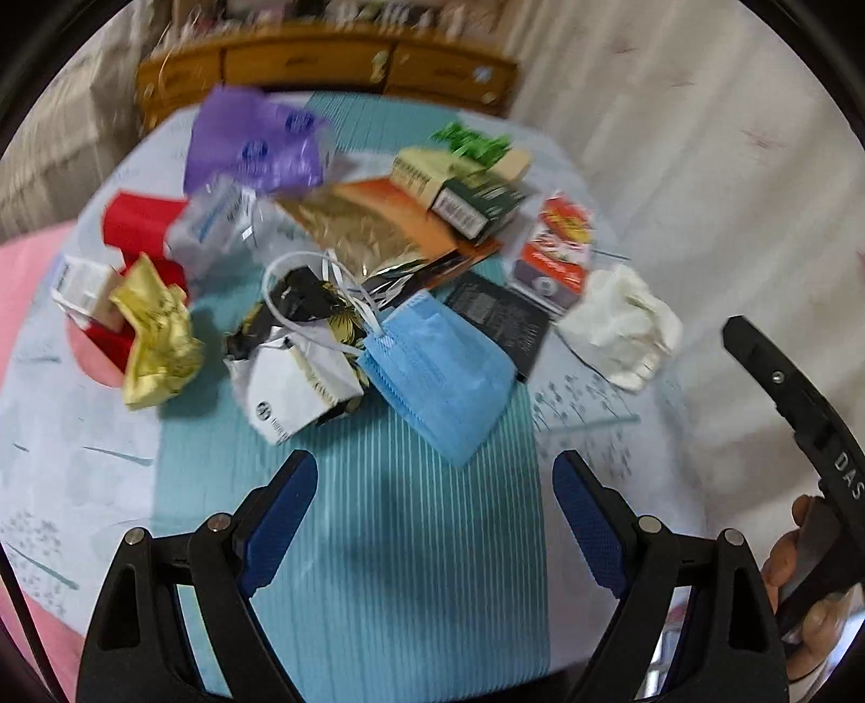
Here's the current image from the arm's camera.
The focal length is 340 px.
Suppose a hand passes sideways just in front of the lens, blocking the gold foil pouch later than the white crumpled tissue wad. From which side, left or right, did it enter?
Right.
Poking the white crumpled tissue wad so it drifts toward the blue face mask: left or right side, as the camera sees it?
Right.
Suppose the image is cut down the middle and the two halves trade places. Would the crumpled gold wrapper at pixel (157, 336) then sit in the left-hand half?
No.
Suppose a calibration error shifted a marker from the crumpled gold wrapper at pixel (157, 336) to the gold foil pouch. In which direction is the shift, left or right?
Right.
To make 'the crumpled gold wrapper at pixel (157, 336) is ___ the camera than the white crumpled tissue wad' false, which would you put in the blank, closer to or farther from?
Farther from.
